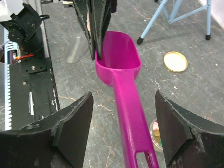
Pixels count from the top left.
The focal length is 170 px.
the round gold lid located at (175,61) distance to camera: 58.3 cm
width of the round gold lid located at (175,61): 8.7 cm
